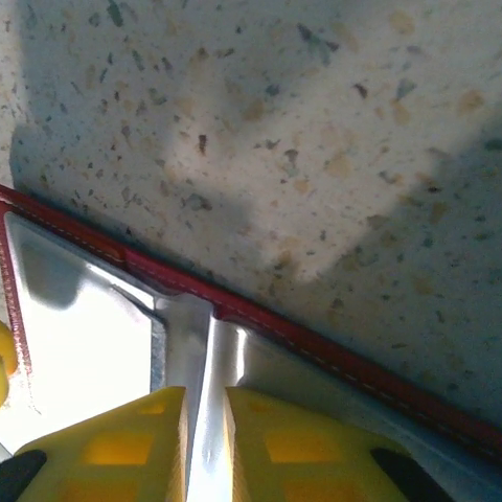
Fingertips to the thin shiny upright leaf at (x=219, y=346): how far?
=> 1.7 centimetres
